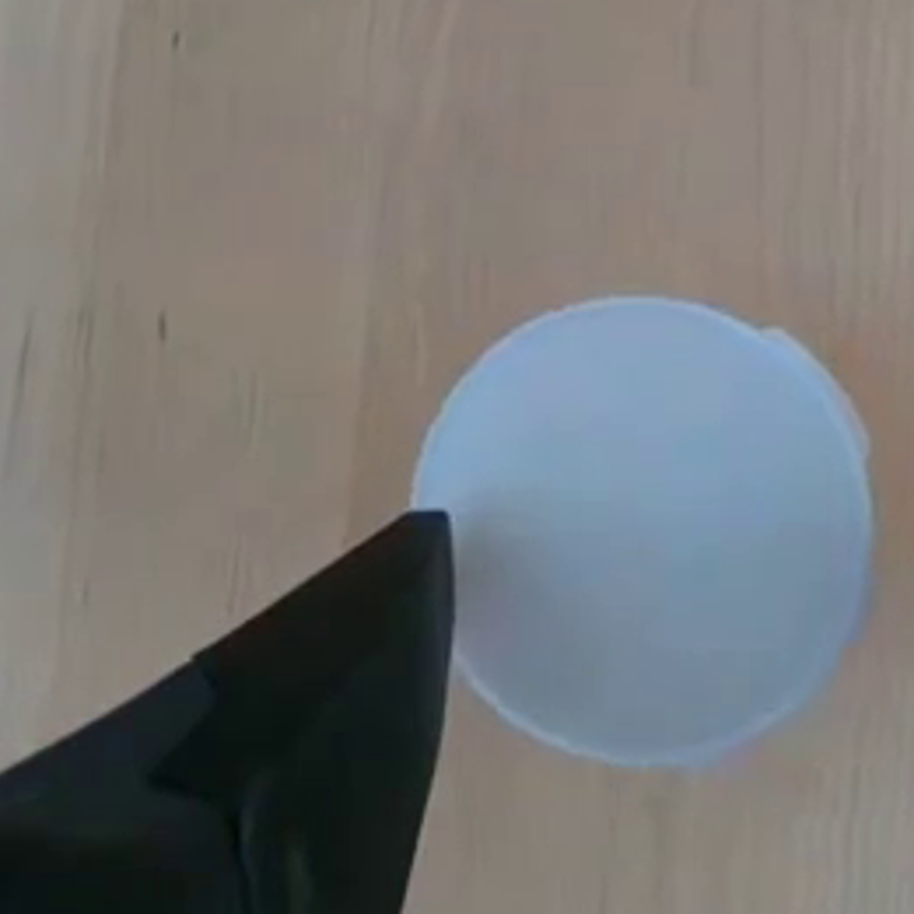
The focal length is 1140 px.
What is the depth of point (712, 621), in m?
0.106
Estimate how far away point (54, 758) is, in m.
0.062
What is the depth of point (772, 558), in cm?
10.5
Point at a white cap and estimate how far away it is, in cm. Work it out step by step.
Location: (646, 449)
Endpoints: (642, 299), (642, 765)
Apparent size = 765 - 299 = 466 px
Real size ≈ 4.4 cm
Depth = focal length · real size / apparent size = 1140 · 4.4 / 466 = 10.8 cm
